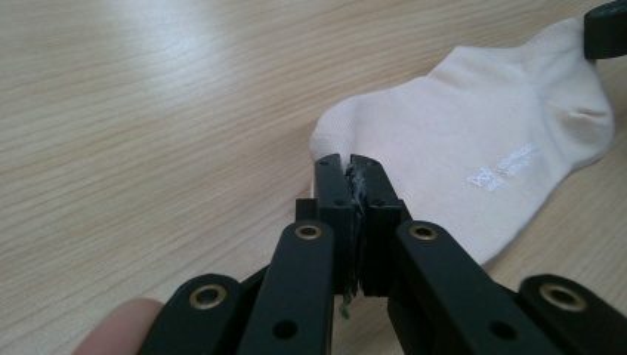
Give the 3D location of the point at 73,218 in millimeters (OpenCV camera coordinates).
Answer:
(-89, 15, 118)

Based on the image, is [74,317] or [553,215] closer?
[74,317]

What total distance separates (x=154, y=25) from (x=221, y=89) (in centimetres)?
6.6

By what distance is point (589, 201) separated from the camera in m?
0.16

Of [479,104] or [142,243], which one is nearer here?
[142,243]

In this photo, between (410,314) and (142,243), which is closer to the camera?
(410,314)

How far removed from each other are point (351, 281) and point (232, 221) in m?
0.06

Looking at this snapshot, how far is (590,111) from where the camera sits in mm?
169

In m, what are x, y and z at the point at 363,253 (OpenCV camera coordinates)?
(0.013, 0.020, 0.083)

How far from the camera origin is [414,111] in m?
0.17

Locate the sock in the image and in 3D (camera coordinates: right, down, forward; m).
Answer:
(473, 126), at (0.082, -0.026, 0.164)

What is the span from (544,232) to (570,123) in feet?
0.23

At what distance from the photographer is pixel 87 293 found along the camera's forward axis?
4.13 inches

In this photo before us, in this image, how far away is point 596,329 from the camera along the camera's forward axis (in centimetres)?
5.0

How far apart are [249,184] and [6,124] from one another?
10.6 centimetres

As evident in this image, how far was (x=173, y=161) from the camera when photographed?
137mm

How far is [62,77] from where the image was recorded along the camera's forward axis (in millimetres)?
154

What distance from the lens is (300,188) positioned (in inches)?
5.47
